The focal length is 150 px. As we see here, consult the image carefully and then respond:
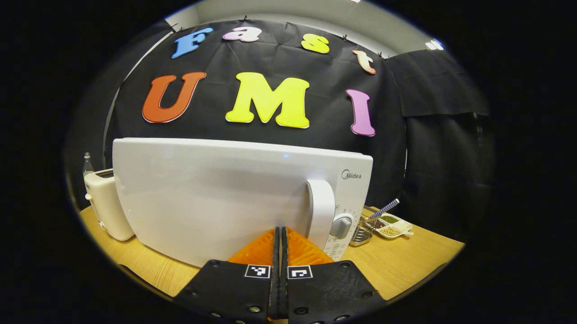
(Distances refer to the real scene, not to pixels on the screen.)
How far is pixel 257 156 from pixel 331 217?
0.096 meters

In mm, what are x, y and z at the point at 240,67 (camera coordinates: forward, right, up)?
(494, -213, 506)

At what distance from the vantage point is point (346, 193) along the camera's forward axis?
0.520ft

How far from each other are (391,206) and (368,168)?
179 mm

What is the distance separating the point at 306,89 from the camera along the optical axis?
0.572m

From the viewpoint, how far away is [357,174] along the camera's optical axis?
0.520ft

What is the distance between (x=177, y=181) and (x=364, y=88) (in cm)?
92.3

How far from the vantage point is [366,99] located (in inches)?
24.61

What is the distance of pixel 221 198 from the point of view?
0.429ft

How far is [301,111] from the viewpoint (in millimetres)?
566

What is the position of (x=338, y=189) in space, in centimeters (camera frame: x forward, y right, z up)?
(15.5, 5.9, -3.3)

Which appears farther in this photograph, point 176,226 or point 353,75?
point 353,75

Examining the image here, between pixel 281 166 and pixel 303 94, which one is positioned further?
pixel 303 94

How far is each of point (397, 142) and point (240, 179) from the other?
95.1 centimetres

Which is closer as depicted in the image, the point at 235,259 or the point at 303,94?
the point at 235,259

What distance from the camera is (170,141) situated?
4.48 inches

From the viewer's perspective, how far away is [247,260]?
79mm
